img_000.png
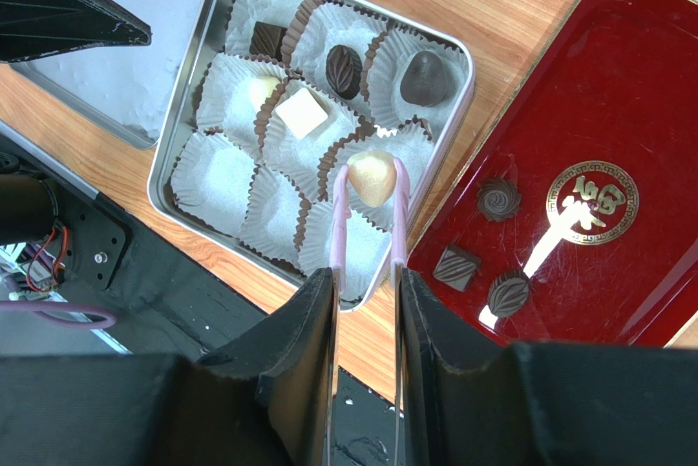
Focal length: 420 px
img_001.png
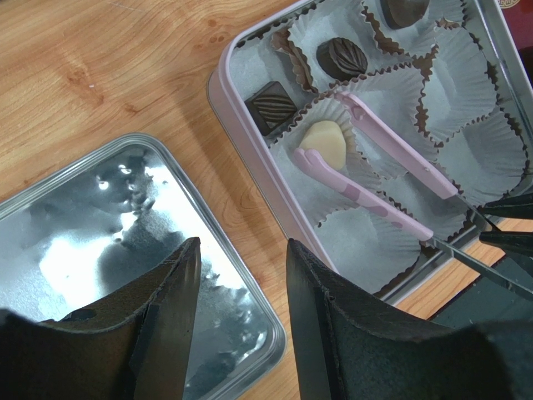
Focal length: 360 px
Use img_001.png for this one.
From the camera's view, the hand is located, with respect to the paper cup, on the left.
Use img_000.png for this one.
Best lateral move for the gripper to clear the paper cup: right.
